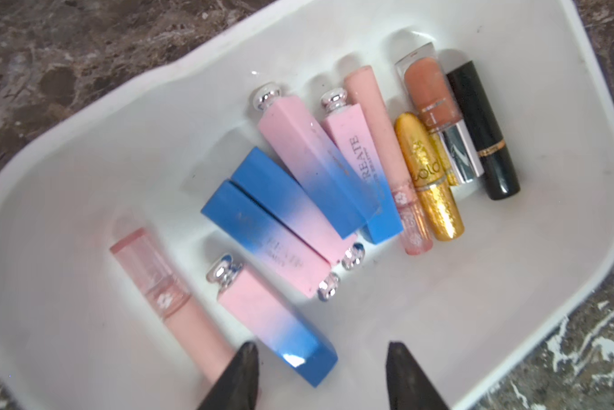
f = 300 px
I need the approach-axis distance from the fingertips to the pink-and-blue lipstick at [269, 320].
I'd say 47 millimetres.

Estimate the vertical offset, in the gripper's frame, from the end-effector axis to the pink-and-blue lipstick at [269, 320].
It's 40 millimetres down.

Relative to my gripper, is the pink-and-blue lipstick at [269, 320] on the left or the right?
Left, I think.

